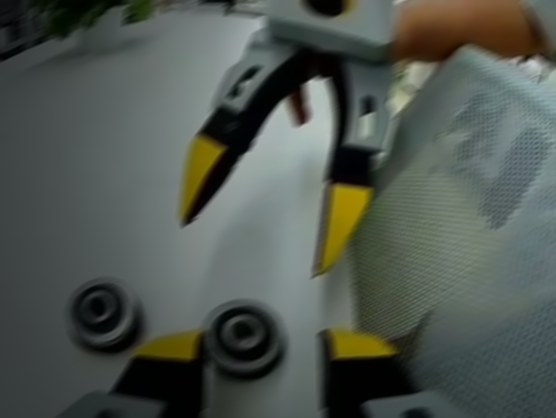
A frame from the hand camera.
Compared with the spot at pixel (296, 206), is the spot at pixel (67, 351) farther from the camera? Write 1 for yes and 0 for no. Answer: 0
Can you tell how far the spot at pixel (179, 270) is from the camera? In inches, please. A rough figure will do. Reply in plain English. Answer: In this image, the depth of the spot at pixel (179, 270) is roughly 7 inches.
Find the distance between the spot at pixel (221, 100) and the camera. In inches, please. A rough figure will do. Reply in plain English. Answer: The distance between the lens and the spot at pixel (221, 100) is 6 inches.
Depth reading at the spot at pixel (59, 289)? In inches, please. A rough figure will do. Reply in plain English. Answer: Looking through the camera, the spot at pixel (59, 289) is about 6 inches away.
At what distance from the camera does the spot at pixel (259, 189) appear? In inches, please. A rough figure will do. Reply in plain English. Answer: The spot at pixel (259, 189) sits 10 inches from the camera.
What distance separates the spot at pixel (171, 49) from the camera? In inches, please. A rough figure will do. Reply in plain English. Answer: Looking through the camera, the spot at pixel (171, 49) is about 24 inches away.
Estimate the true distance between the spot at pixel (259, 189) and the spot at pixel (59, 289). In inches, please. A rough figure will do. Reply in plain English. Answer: The distance of the spot at pixel (259, 189) from the spot at pixel (59, 289) is about 7 inches.
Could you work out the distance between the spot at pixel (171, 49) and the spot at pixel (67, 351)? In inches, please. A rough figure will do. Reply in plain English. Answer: distance from the spot at pixel (171, 49) to the spot at pixel (67, 351) is roughly 28 inches
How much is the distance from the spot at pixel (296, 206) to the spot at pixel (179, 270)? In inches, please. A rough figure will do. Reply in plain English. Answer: The estimated distance from the spot at pixel (179, 270) to the spot at pixel (296, 206) is 4 inches.
